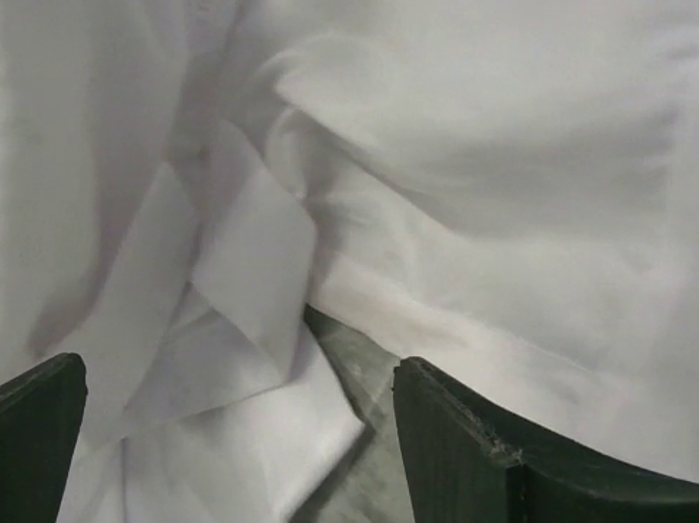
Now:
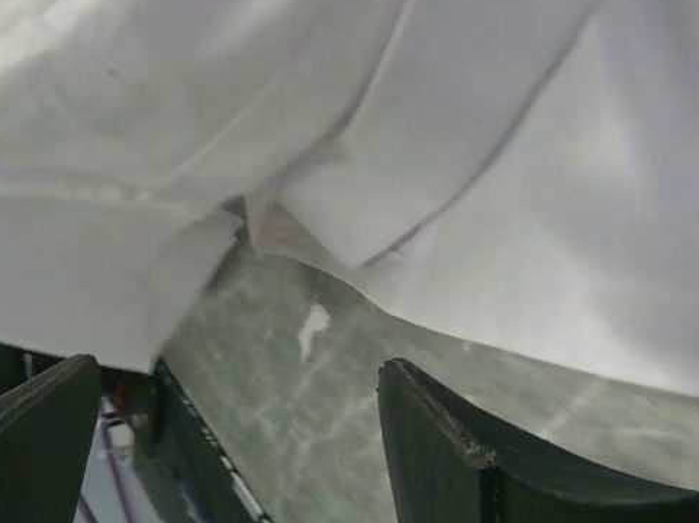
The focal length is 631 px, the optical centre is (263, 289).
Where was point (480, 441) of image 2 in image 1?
on the gripper
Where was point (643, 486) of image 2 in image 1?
on the gripper
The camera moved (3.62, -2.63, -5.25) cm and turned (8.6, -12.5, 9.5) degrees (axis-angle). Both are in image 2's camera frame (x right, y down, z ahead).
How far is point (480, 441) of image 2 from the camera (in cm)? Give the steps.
In image 1: it moves with the camera, so can't triangulate
Depth ≈ 9.0 cm
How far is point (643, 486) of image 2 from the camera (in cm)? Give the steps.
In image 1: it moves with the camera, so can't triangulate
Depth ≈ 7.2 cm
